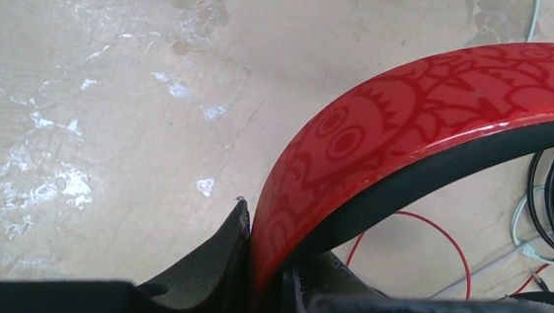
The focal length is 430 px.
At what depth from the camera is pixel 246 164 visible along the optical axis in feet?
1.322

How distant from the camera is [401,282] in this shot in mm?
473

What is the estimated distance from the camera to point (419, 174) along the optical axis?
0.078 metres

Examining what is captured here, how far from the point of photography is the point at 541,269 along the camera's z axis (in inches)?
20.03

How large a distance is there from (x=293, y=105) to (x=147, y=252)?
7.63 inches

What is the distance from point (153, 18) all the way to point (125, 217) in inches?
7.02

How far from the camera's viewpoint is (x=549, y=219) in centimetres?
47.7

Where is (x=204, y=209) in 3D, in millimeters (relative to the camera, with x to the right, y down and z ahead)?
(-67, 50, 406)

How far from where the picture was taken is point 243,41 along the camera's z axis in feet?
1.228

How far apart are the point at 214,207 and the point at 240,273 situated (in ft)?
1.017

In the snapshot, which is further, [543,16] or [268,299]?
[543,16]

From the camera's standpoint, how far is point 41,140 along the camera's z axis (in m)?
0.363

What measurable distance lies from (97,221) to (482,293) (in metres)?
0.435

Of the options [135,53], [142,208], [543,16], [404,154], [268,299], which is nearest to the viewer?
[404,154]

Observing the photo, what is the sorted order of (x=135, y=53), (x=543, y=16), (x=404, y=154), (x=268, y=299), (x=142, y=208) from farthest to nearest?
1. (x=543, y=16)
2. (x=142, y=208)
3. (x=135, y=53)
4. (x=268, y=299)
5. (x=404, y=154)

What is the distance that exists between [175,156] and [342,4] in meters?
0.206

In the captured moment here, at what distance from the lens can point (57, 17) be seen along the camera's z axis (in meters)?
0.341

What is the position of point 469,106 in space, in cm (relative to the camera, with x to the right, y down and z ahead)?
(3.4, -0.9, 7.3)

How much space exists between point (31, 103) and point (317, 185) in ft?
1.132

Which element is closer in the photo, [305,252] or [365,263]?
[305,252]

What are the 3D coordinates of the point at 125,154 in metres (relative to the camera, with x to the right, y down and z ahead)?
(-0.132, -0.002, 0.379)

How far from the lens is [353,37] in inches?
15.44
